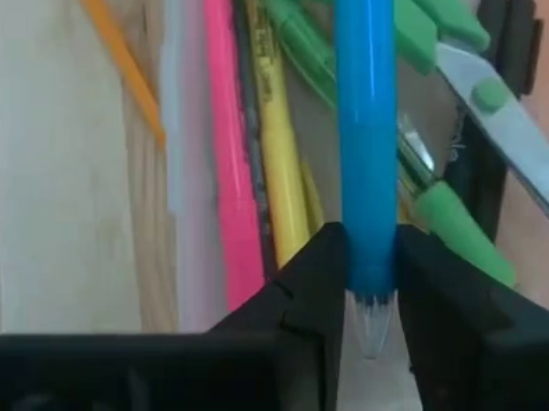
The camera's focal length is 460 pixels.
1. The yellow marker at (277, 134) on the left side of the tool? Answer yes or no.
Yes.
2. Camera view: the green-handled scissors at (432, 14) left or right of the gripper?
right
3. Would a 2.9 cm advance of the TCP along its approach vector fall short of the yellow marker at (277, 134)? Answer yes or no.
Yes.
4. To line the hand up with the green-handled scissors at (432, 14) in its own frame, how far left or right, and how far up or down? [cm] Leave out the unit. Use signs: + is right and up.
(2.3, 5.0)
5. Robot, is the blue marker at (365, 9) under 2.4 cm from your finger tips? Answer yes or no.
No.
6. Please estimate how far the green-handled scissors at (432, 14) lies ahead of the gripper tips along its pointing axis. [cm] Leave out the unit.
5.3
